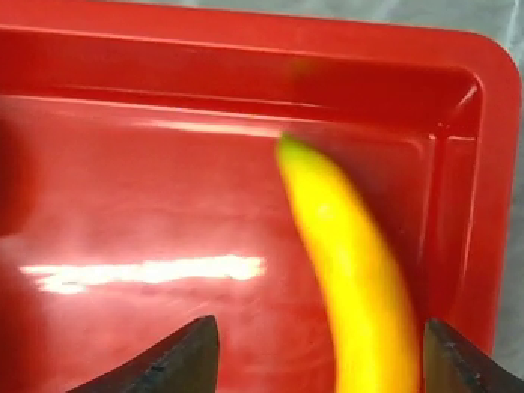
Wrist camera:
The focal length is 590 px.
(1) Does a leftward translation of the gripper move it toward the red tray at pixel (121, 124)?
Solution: yes
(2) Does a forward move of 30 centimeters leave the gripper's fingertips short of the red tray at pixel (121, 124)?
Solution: no
